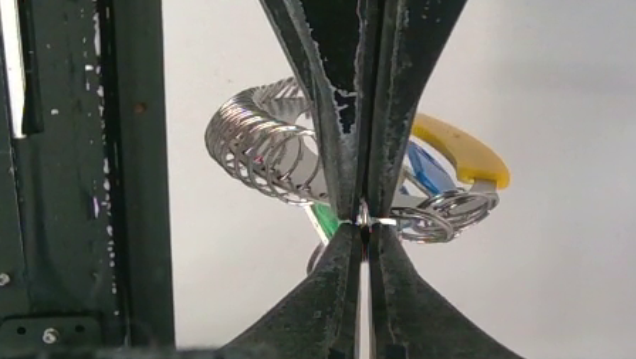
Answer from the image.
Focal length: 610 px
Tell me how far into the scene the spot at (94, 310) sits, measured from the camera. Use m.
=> 0.476 m.
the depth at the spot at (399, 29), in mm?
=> 109 mm.
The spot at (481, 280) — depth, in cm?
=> 49.7 cm.
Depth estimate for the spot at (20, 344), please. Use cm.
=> 47.1 cm.
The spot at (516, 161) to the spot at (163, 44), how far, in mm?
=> 274 mm.
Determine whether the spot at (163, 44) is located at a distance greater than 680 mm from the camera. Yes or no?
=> No.
